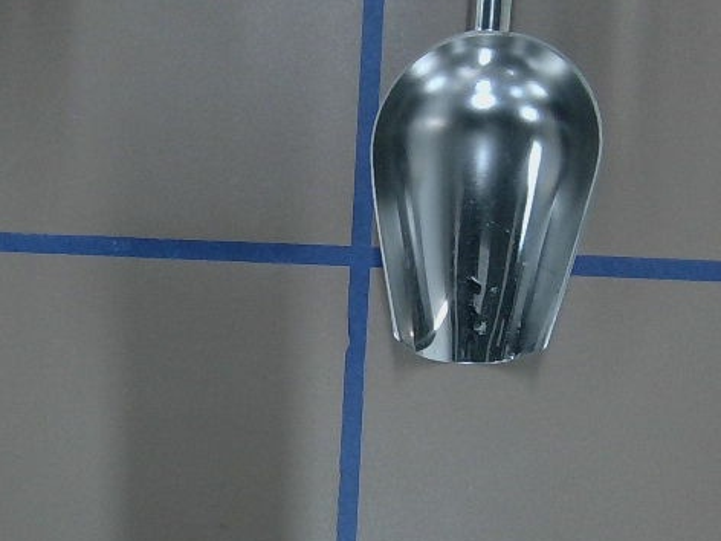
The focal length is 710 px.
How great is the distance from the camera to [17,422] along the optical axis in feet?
1.153

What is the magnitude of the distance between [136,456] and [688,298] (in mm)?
280

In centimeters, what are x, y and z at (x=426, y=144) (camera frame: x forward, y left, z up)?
(31.1, -2.9, 5.5)

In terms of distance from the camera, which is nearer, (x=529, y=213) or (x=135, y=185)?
(x=529, y=213)

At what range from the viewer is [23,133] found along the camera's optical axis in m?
0.354

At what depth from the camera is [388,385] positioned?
1.133 feet

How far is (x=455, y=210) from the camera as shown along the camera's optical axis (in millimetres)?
314

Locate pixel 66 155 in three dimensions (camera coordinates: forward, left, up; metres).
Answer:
(0.353, 0.148, 0.058)

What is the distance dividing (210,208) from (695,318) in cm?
24.0

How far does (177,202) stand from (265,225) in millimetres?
45

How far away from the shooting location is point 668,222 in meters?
0.342

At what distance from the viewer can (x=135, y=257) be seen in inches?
13.82

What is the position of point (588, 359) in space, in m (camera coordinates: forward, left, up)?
(0.342, -0.109, -0.043)

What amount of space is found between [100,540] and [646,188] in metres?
0.320

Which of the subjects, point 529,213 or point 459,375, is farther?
point 459,375

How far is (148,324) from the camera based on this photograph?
1.149 feet

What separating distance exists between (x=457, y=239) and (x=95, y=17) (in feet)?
0.694

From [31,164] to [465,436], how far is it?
256 millimetres

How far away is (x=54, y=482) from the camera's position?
1.150ft

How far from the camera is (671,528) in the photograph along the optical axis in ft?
1.113

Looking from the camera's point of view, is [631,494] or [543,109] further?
[631,494]
